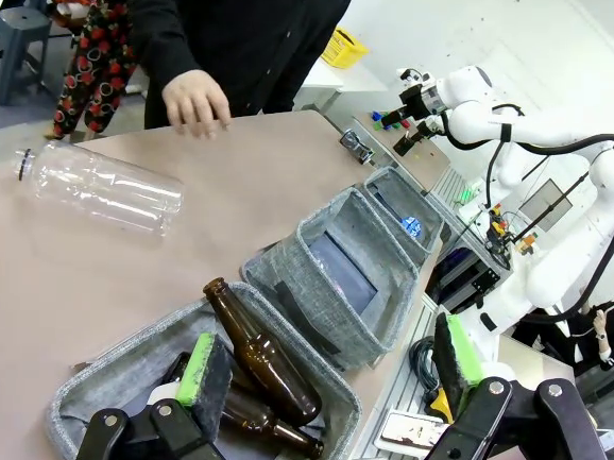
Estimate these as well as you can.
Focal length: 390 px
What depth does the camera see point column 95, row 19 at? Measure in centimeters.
116.2 cm
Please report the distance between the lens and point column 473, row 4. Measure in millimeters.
2463 mm
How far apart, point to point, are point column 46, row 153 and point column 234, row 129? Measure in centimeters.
48.9 cm
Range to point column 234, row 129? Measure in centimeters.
82.8 cm
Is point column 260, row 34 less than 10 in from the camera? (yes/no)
No
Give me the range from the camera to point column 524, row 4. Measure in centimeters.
224.7 cm
